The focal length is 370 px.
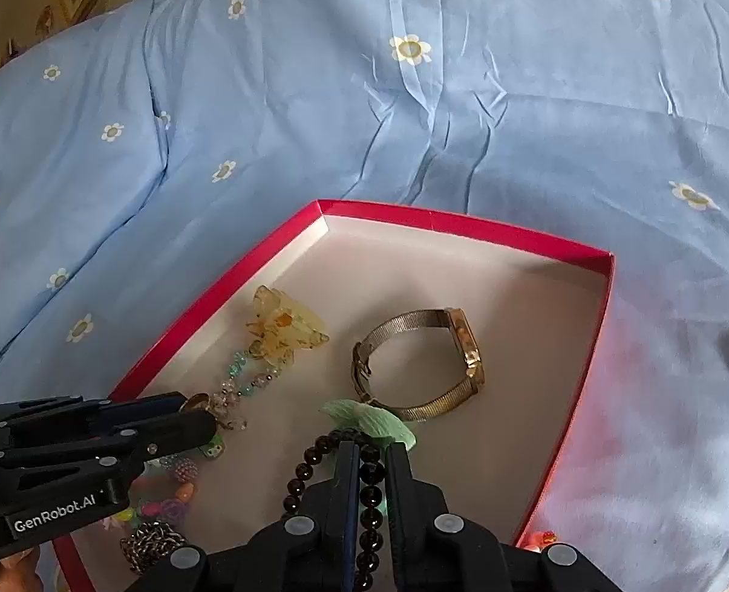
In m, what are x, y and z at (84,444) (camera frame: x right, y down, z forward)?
(-0.109, 0.052, 0.105)

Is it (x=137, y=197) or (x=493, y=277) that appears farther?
(x=137, y=197)

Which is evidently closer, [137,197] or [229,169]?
[229,169]

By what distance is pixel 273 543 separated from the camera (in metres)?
0.061

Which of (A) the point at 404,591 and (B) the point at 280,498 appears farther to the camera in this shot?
(B) the point at 280,498

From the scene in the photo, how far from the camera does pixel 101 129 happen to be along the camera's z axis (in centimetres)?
58.3

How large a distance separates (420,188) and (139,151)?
1.995 ft

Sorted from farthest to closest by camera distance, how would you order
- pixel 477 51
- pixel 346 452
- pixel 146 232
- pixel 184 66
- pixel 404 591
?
pixel 184 66 → pixel 146 232 → pixel 477 51 → pixel 346 452 → pixel 404 591

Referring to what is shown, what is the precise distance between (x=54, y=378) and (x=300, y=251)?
31.5 centimetres

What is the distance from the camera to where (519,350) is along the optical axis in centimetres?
16.4

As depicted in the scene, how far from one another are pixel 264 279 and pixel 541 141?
0.936 feet

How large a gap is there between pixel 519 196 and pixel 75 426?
31.5 centimetres

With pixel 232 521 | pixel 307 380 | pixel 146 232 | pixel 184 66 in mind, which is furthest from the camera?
pixel 184 66

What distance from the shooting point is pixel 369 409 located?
137 mm

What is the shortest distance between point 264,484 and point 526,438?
11.3 centimetres

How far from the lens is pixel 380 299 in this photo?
21.7 cm

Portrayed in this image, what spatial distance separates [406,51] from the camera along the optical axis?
0.362 metres

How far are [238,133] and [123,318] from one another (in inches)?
13.84

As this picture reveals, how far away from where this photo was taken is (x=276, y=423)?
16.8cm

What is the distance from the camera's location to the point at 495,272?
0.687 ft

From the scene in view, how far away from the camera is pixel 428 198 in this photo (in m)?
0.315

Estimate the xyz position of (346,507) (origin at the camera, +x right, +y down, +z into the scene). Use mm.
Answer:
(-4, 49, 77)

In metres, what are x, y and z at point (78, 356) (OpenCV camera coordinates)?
(-0.308, 0.051, 0.310)
